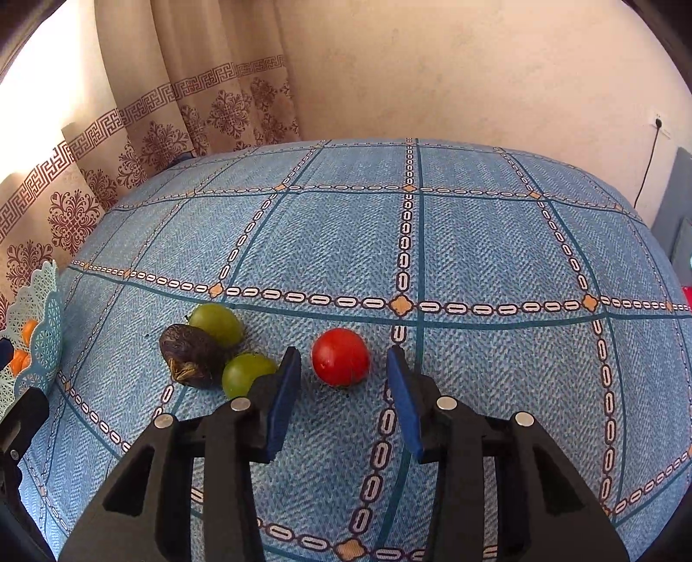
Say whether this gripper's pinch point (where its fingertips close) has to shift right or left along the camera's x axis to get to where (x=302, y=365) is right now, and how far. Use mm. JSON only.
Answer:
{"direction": "left", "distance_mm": 22}

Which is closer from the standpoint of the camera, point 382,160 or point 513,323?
point 513,323

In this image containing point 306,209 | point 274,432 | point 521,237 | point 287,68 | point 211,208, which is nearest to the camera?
point 274,432

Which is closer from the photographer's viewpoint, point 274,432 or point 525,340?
point 274,432

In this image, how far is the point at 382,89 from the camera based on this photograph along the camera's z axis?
712 millimetres

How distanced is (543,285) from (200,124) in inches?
28.76

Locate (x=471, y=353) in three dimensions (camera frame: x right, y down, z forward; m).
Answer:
(0.065, 0.035, 0.121)

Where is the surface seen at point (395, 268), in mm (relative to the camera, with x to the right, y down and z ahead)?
(32, -10, 162)

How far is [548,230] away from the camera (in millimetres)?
163

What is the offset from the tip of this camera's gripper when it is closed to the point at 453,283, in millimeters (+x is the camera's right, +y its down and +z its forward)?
(65, -37, 20)

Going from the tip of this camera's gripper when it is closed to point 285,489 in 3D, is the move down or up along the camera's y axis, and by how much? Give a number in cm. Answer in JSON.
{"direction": "down", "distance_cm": 5.4}

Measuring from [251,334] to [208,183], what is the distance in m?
0.244

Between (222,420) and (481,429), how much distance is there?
76mm

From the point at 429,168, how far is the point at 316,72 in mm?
795

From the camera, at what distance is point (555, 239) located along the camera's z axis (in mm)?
154

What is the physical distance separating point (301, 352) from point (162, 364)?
9.7 cm

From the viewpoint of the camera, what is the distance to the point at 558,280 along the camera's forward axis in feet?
0.432

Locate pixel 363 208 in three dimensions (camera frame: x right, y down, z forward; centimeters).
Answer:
(1.7, -6.3, 21.0)

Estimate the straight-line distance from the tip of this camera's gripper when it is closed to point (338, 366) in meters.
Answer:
0.018

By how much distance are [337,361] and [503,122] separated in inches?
37.98

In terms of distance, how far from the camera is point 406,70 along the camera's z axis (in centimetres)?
63.7

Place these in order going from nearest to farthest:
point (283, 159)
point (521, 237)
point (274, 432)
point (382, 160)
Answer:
point (274, 432), point (521, 237), point (382, 160), point (283, 159)

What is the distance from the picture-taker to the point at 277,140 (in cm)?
89.0

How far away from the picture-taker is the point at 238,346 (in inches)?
5.64

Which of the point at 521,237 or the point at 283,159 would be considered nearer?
the point at 521,237

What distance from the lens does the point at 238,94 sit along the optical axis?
1.681 ft

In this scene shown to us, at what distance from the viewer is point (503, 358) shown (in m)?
0.115
